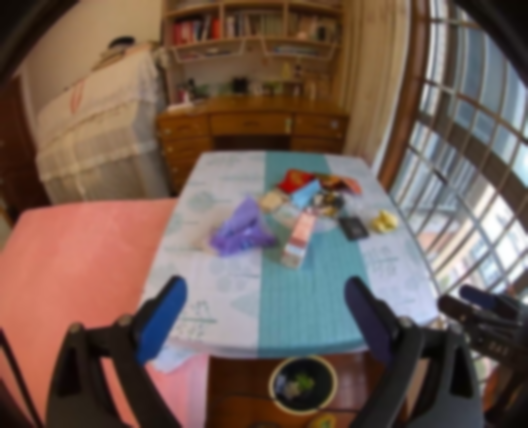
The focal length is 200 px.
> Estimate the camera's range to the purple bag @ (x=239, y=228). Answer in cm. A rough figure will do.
Seen from the camera, the purple bag @ (x=239, y=228) lies at a depth of 41 cm.
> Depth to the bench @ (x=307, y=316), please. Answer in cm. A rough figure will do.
The camera's distance to the bench @ (x=307, y=316) comes out to 33 cm.
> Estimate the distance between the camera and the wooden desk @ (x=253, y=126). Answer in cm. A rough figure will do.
The distance between the lens and the wooden desk @ (x=253, y=126) is 109 cm.
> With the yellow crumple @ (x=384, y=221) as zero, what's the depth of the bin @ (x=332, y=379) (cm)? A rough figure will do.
Compared with the yellow crumple @ (x=384, y=221), the bin @ (x=332, y=379) is farther from the lens by 8 cm.
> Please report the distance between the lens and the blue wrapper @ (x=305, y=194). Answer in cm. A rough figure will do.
The range from the camera to the blue wrapper @ (x=305, y=194) is 51 cm.
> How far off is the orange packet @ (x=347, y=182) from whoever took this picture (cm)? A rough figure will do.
The depth of the orange packet @ (x=347, y=182) is 54 cm.
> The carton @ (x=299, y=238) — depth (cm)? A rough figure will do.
The z-distance from the camera to the carton @ (x=299, y=238) is 39 cm.
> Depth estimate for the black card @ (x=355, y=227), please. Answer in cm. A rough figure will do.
The scene depth at the black card @ (x=355, y=227) is 46 cm.
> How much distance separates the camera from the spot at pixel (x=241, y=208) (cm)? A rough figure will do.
Along the camera's viewing axis, the spot at pixel (x=241, y=208) is 42 cm out.
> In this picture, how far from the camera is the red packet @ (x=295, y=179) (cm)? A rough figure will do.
Seen from the camera, the red packet @ (x=295, y=179) lies at a depth of 56 cm.
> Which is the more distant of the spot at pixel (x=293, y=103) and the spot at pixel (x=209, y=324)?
Comparing the spot at pixel (x=293, y=103) with the spot at pixel (x=209, y=324), the object at greater depth is the spot at pixel (x=293, y=103).
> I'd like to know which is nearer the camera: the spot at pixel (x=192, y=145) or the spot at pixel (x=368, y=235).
Of the two, the spot at pixel (x=192, y=145) and the spot at pixel (x=368, y=235), the one nearest the camera is the spot at pixel (x=368, y=235).
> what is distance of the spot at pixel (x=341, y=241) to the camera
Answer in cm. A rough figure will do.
The spot at pixel (x=341, y=241) lies at roughly 45 cm from the camera.
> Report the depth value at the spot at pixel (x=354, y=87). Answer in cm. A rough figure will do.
Measured from the camera, the spot at pixel (x=354, y=87) is 83 cm away.
